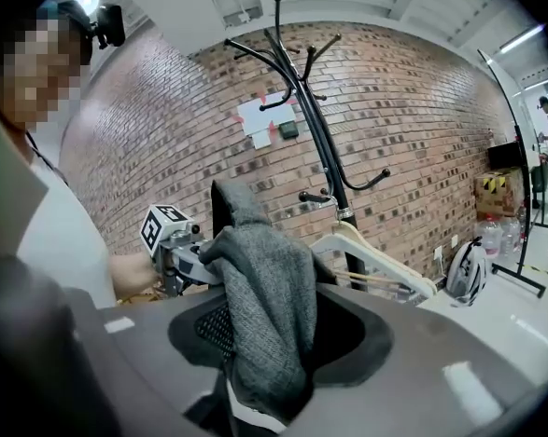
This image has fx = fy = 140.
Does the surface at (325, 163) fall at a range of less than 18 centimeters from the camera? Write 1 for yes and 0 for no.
0

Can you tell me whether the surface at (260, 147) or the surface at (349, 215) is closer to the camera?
Of the surface at (349, 215) and the surface at (260, 147), the one nearer the lens is the surface at (349, 215).

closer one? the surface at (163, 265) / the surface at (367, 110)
In this photo, of the surface at (163, 265) and the surface at (367, 110), the one closer to the camera is the surface at (163, 265).

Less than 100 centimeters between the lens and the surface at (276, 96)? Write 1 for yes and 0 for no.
1

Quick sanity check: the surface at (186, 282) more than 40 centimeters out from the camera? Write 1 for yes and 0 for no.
0

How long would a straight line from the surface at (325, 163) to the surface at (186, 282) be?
distance from the surface at (325, 163) to the surface at (186, 282) is roughly 40.2 centimeters

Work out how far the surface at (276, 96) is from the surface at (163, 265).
The surface at (276, 96) and the surface at (163, 265) sit about 93.4 centimeters from each other.

